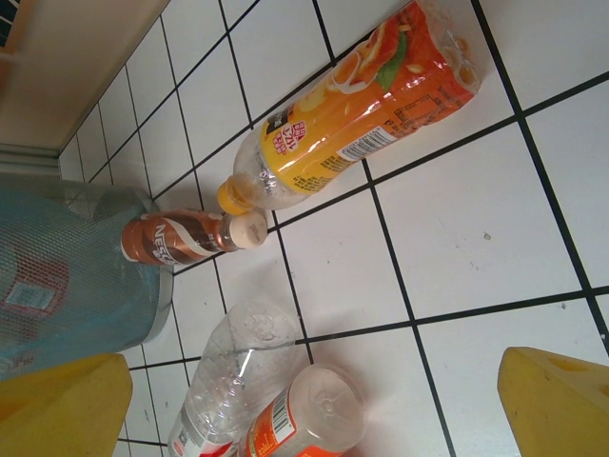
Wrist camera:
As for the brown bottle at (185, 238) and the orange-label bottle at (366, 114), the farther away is the brown bottle.
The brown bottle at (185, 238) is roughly 50 mm across.
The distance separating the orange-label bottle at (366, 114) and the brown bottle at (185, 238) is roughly 211 mm.
